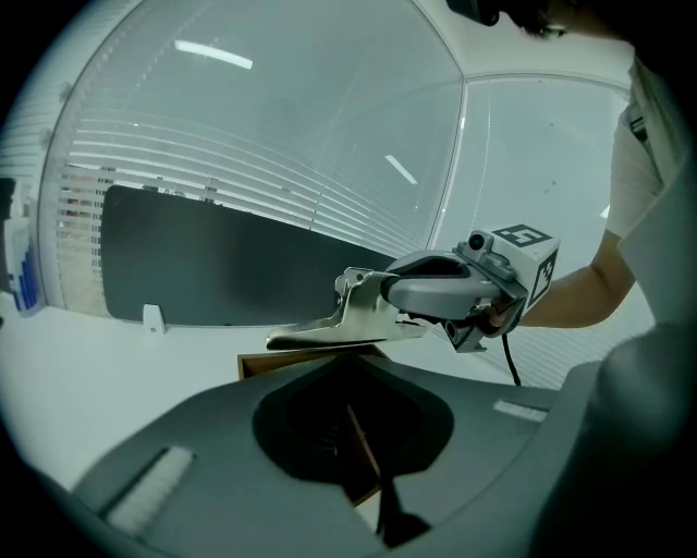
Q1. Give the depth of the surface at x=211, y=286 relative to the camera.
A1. 25.1 centimeters

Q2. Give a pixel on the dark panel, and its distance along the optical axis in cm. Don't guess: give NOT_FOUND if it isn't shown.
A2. x=219, y=271, 25.3 centimeters

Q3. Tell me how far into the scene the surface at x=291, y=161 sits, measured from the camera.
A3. 28.6 centimeters

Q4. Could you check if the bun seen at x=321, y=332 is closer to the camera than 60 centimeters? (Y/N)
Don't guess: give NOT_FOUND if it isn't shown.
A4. NOT_FOUND

